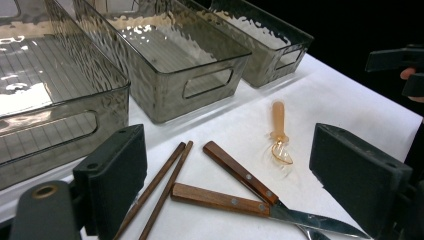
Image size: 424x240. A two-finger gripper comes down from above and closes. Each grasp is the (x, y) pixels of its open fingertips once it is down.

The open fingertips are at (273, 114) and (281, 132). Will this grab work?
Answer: No

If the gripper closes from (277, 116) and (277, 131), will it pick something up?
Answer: No

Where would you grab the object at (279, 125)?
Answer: [[266, 120], [289, 126]]

